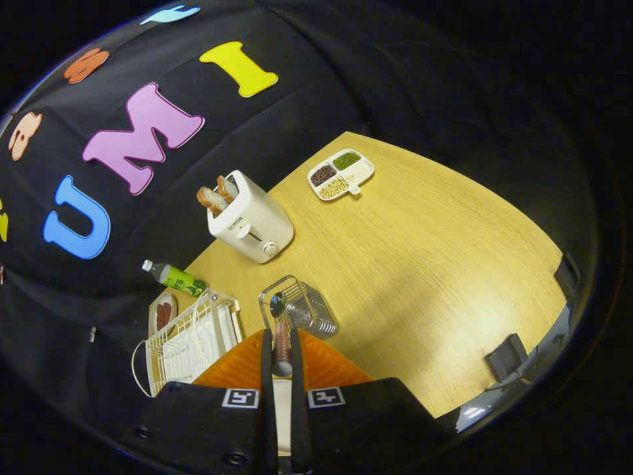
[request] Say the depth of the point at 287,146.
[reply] 70.5 cm.
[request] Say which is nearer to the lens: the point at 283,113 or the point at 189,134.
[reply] The point at 189,134.
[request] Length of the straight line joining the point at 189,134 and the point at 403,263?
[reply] 69.6 cm.
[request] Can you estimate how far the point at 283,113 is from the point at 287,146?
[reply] 14.4 cm.
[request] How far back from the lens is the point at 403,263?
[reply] 32.0 cm.
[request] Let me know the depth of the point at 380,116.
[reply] 73.9 cm.
